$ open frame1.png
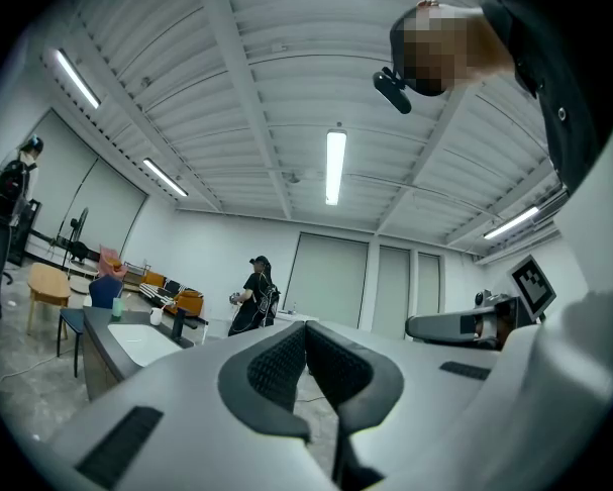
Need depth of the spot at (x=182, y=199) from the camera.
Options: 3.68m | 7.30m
3.68m
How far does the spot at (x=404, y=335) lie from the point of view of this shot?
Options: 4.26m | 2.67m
2.67m
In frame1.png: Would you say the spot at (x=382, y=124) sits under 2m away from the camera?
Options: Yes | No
Yes
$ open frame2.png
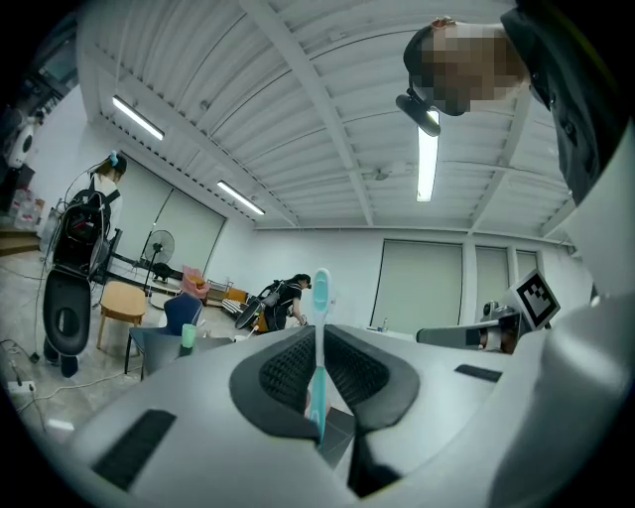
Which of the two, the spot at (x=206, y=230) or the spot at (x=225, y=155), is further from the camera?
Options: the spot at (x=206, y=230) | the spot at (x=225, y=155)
the spot at (x=206, y=230)
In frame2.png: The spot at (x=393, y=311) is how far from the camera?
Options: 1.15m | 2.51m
2.51m
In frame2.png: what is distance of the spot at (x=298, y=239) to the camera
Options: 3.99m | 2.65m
3.99m
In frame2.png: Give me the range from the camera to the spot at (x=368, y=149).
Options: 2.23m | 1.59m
1.59m
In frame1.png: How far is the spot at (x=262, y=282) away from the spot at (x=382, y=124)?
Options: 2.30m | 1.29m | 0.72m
2.30m
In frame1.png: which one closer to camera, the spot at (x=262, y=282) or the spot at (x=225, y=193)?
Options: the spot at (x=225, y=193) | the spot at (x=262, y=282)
the spot at (x=262, y=282)
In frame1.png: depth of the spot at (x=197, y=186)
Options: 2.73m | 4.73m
2.73m
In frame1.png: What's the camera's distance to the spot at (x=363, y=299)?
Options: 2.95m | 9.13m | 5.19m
2.95m
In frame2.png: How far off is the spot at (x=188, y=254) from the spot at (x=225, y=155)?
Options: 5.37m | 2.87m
2.87m
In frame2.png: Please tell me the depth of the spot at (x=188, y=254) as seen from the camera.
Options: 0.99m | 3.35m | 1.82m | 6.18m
3.35m
